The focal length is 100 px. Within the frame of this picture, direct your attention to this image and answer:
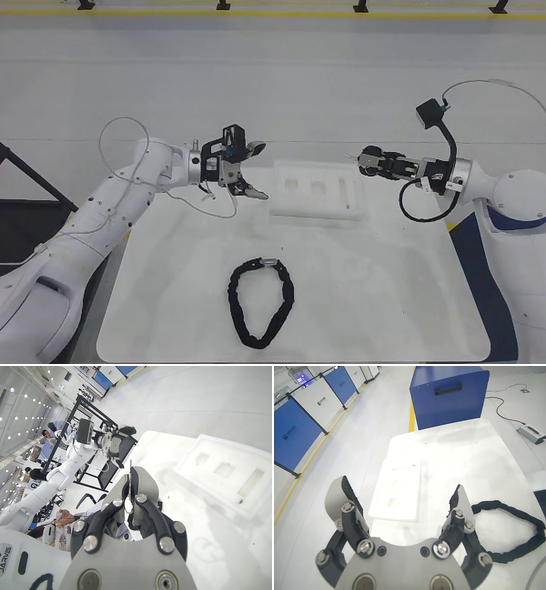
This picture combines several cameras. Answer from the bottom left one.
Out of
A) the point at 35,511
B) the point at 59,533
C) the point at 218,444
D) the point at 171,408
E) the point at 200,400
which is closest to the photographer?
the point at 218,444

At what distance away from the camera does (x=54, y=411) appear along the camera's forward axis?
5393 millimetres

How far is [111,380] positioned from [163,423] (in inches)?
175.63

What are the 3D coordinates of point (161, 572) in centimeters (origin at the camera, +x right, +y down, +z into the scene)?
(1.4, 4.9, 4.7)

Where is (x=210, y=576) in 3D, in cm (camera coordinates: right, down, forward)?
(25.0, 33.2, 28.3)

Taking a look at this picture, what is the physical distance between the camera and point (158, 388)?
6.872 ft

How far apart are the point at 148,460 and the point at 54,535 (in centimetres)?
94.4

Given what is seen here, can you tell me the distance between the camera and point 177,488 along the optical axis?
0.471 m

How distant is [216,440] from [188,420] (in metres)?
1.128

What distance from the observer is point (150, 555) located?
0.053m

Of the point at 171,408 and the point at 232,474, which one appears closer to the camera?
the point at 232,474

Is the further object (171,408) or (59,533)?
(171,408)

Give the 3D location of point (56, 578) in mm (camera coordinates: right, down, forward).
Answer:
(-261, 364, 306)

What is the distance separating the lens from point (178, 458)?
523 millimetres

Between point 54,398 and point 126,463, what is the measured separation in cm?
724.4

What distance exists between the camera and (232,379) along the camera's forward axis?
3.397 feet

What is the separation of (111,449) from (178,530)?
1.070 ft

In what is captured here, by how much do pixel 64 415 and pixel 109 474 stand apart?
6.315 metres

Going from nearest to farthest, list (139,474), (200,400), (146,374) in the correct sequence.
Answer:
1. (139,474)
2. (200,400)
3. (146,374)

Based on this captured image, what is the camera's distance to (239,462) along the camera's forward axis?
0.319 metres

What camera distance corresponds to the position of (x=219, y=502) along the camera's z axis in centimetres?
34.4

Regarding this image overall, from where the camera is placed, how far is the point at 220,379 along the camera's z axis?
3.780 ft

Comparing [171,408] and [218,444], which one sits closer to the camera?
[218,444]
